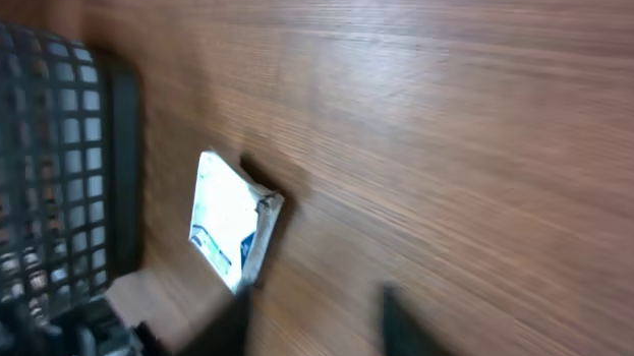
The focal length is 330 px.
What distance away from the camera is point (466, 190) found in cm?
17.7

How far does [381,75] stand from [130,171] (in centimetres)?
36.9

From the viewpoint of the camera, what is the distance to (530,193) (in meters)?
0.159

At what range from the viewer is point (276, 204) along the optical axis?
26.2 centimetres

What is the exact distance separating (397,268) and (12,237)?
0.401 meters

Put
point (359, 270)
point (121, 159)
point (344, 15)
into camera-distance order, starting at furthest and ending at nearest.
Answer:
point (121, 159) > point (359, 270) > point (344, 15)

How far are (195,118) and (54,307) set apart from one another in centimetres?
31.5

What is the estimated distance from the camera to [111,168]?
1.343 ft

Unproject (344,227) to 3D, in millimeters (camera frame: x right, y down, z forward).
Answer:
(19, 35, 233)

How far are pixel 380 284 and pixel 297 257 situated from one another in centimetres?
7.5

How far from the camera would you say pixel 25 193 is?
13.60 inches

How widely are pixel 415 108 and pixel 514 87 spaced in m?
0.050

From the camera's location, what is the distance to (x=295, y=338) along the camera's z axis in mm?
285

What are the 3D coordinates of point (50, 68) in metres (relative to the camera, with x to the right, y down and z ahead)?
(-0.274, -0.113, 0.334)

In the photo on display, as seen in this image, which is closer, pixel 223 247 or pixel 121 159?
pixel 223 247

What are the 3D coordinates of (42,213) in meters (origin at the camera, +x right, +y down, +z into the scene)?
(-0.307, 0.039, 0.364)

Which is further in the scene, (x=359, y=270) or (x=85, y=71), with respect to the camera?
(x=85, y=71)

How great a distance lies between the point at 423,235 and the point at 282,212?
0.389ft

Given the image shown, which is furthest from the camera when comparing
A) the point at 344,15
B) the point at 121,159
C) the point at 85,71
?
the point at 121,159

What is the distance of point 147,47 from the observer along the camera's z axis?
0.375 m

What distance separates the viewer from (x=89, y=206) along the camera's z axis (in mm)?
404

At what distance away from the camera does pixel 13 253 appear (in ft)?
1.166

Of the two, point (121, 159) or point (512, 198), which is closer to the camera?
point (512, 198)
